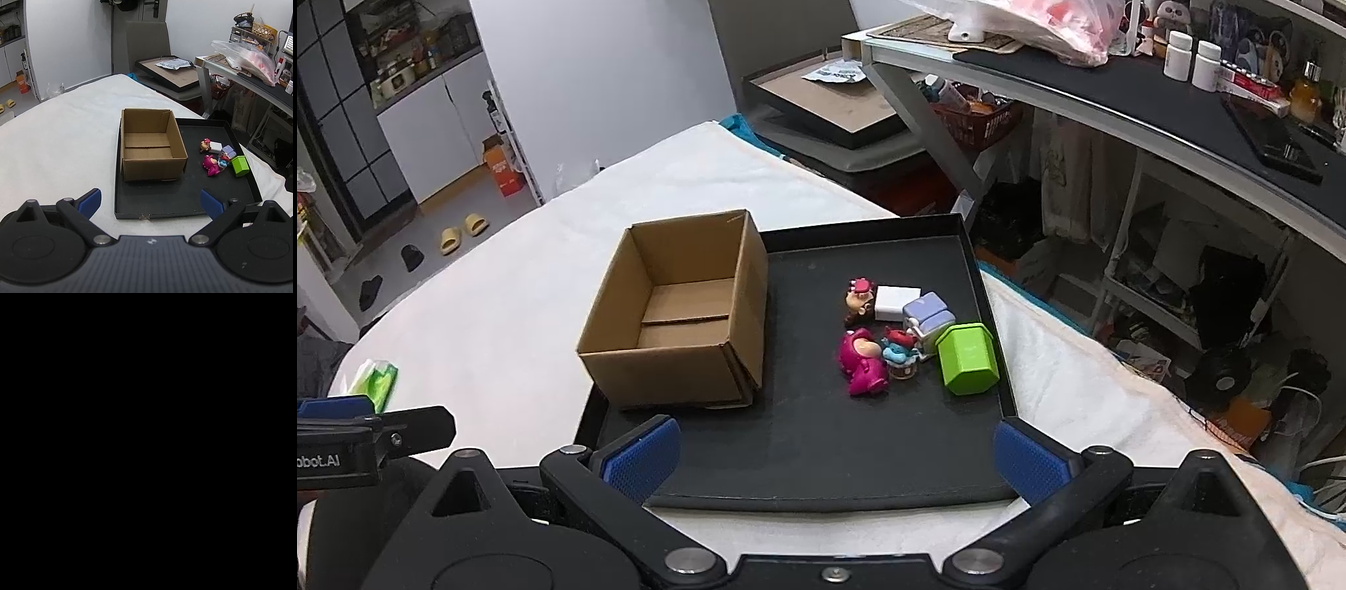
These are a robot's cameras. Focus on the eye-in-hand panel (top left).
> What's the depth to the framed board near <171, 72>?
roughly 36.6 in
> At what distance from the camera does point <266, 39> appear?
roughly 19.8 in
> What's the distance to the black tray near <176, 198> from the camera position?
roughly 15.4 in
